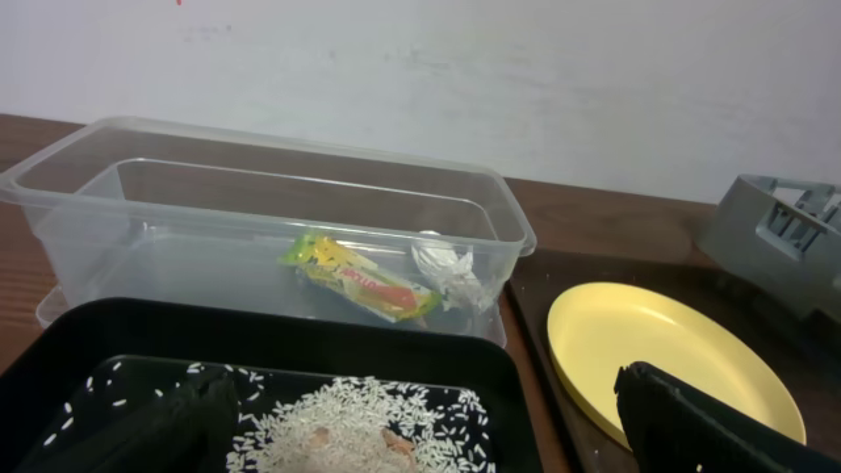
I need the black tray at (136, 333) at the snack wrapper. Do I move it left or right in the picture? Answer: Right
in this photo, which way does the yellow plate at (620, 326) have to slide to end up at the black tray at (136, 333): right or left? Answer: Left
